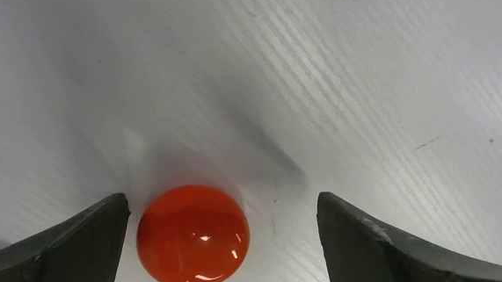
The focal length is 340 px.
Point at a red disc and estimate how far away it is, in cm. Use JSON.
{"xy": [192, 236], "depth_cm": 13.9}
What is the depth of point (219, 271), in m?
0.145
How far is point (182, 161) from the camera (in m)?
0.145
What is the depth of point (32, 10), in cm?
11.7
